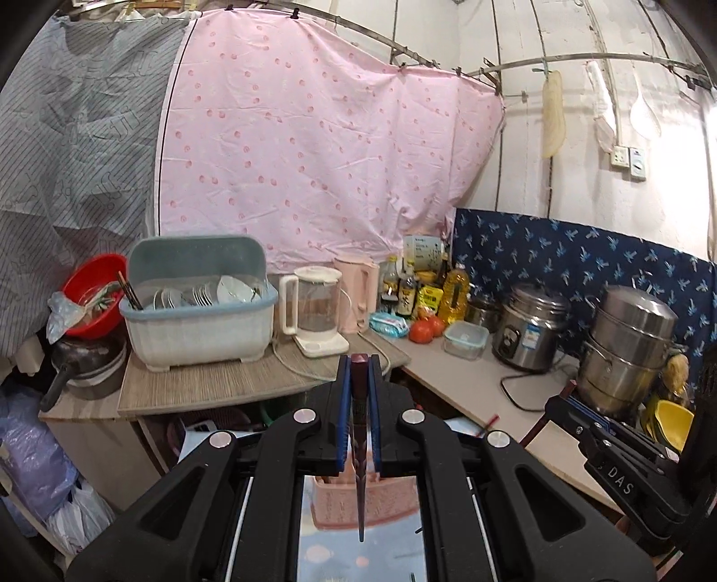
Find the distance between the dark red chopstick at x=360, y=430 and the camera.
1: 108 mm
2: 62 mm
1
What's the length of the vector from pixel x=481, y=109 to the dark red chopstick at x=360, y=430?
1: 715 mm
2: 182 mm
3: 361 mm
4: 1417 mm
4
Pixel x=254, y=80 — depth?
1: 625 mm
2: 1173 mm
1
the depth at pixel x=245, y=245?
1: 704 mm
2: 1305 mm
1
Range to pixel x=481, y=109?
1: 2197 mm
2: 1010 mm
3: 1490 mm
2
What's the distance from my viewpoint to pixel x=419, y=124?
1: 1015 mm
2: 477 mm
1
